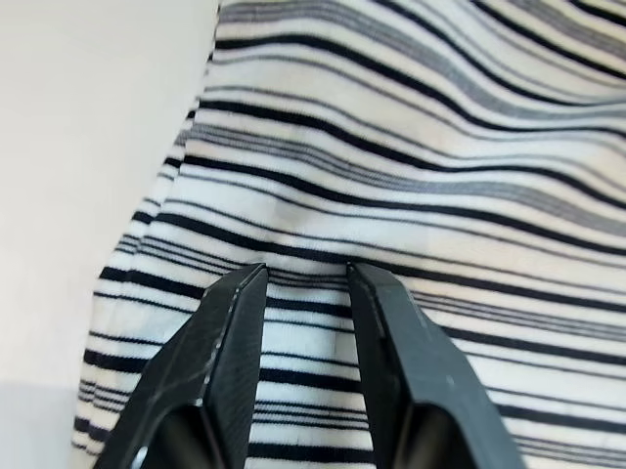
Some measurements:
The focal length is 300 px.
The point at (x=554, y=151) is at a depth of 105 mm.
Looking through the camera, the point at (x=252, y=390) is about 76 mm away.
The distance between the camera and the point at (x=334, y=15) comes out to 90 mm.
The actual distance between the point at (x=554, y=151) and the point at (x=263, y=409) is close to 132 mm.
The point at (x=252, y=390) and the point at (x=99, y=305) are 60 mm apart.
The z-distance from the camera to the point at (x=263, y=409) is 92 mm.
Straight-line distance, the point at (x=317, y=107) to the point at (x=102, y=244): 82 mm.
